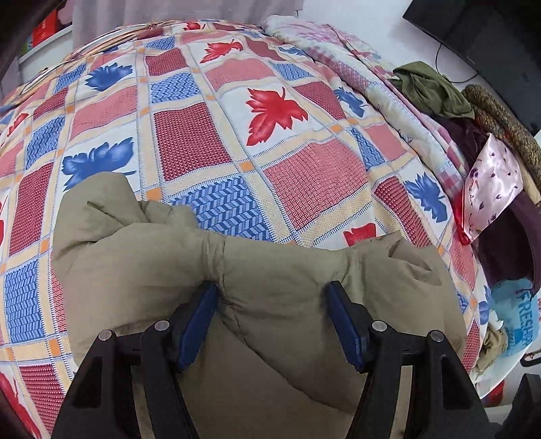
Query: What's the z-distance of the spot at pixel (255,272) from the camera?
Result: Estimated at 4.8 inches.
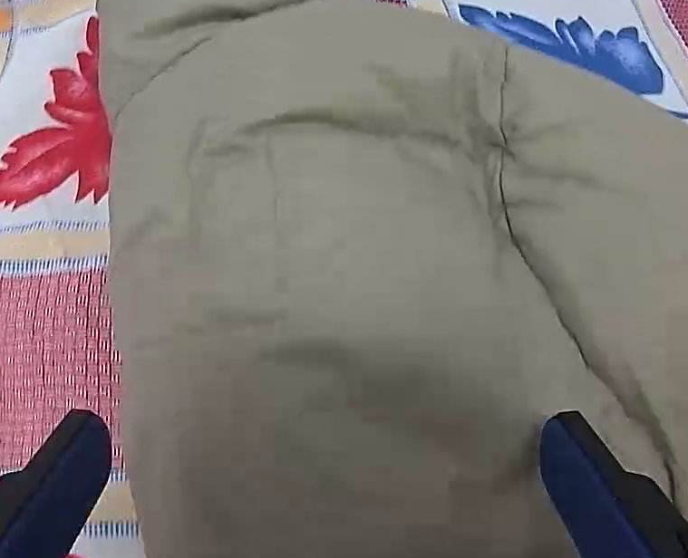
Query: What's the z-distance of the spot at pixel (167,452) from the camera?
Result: Estimated at 5.4 inches.
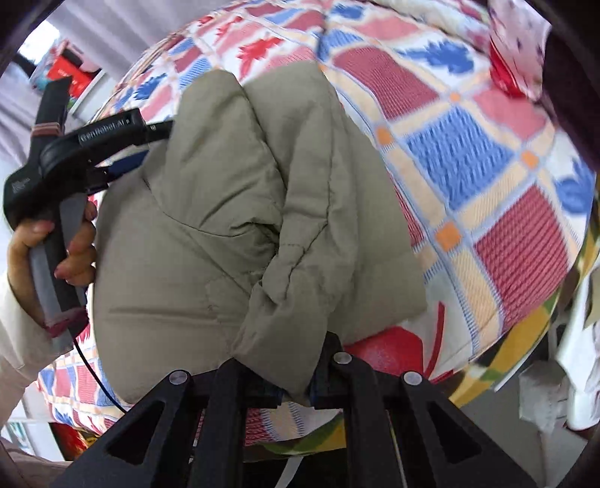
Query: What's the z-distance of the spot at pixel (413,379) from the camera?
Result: Estimated at 2.6 inches.
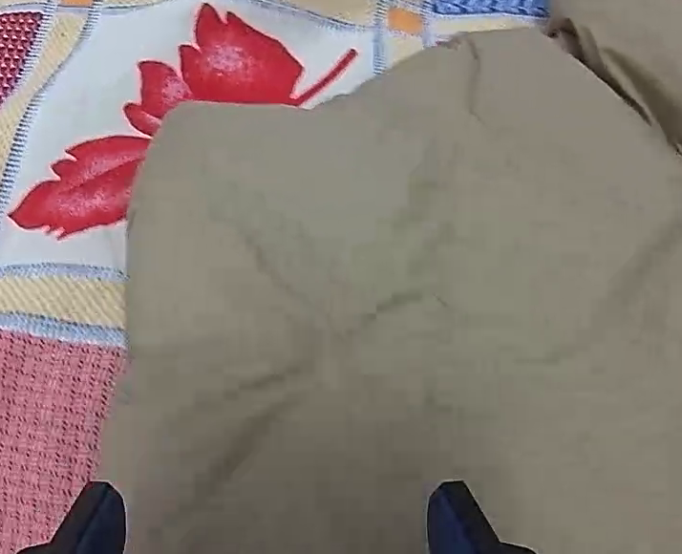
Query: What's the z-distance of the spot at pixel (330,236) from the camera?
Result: Estimated at 7.1 inches.
